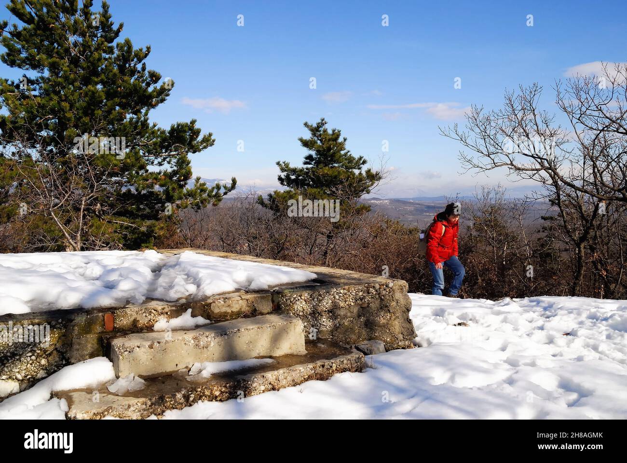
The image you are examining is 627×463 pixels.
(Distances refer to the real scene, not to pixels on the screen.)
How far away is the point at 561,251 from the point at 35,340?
11.7m

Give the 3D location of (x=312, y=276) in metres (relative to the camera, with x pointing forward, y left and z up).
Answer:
(3.77, 0.01, -0.42)

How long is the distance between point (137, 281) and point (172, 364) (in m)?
0.93

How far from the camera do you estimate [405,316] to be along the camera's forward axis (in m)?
3.71

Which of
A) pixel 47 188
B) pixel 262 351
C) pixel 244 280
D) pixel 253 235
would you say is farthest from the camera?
pixel 253 235

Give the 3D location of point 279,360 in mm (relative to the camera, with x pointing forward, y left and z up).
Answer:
(2695, 221, -853)

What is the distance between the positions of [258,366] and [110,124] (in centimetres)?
1317

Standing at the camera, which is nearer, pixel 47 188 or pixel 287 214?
pixel 47 188

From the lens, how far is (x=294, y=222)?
1611 cm

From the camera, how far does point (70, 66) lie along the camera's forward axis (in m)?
13.0

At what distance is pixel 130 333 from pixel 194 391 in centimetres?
67

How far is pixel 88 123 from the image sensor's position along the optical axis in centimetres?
1259

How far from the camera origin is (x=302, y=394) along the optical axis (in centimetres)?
238

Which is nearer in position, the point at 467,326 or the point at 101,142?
the point at 467,326

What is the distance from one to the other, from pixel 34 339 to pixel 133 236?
1225 centimetres

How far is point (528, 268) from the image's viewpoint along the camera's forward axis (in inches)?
440

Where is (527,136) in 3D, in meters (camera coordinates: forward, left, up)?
(9.94, -5.20, 2.31)

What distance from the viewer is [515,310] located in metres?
4.81

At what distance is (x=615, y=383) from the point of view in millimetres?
2648

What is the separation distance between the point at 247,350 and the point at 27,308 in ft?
4.41

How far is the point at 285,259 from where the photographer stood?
1487 centimetres

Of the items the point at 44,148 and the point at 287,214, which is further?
the point at 287,214

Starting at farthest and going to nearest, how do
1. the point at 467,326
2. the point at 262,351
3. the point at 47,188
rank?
the point at 47,188
the point at 467,326
the point at 262,351
